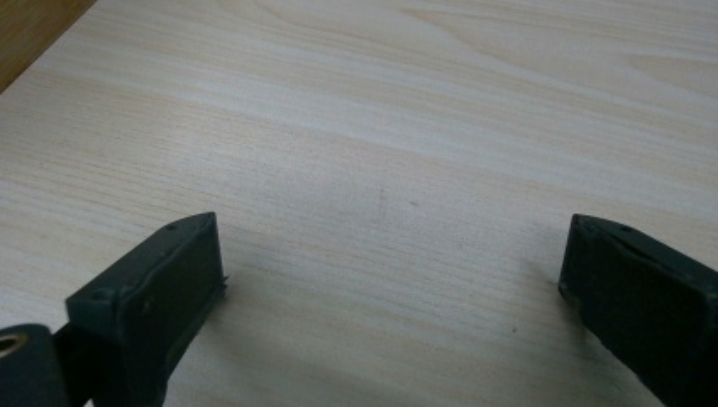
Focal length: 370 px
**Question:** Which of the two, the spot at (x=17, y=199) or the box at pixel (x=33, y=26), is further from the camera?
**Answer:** box at pixel (x=33, y=26)

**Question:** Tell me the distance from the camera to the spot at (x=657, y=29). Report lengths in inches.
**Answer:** 5.8

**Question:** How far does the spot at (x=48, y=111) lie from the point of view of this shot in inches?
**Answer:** 5.0

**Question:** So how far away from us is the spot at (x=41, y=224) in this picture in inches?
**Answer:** 4.2

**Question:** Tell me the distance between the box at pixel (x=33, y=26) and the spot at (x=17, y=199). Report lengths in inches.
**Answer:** 2.7

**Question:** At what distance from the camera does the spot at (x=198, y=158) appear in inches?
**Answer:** 4.7

